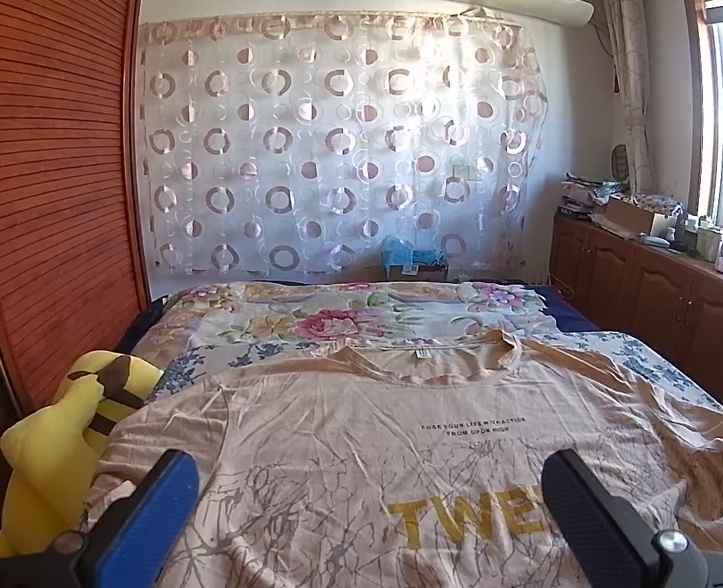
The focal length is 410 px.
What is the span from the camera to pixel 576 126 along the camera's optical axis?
210.4cm

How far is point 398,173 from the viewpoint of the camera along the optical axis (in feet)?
6.982

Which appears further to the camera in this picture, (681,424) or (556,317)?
(556,317)

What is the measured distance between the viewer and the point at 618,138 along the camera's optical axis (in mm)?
2045

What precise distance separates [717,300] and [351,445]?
4.900 feet

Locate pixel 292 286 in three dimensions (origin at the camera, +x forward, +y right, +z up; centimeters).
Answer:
(155.5, -26.1, 3.1)

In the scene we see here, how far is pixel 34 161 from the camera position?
64.9cm

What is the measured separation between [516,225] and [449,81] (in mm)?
886

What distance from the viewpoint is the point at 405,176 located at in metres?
2.138

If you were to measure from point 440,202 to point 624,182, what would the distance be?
3.582ft

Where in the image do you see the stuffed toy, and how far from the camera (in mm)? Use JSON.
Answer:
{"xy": [58, 447], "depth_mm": 368}

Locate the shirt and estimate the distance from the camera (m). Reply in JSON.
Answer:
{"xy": [374, 460], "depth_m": 0.318}

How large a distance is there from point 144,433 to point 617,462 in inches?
17.28

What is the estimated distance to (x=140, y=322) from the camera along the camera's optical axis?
46.54 inches

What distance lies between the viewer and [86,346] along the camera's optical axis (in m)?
0.886

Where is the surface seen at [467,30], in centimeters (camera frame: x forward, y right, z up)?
(187.6, 55.6, 145.0)

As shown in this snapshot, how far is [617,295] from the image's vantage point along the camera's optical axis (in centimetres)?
170.9

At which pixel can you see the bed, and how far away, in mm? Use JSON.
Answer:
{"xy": [348, 312], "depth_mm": 1355}

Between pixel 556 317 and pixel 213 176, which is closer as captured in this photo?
pixel 556 317

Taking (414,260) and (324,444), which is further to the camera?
(414,260)
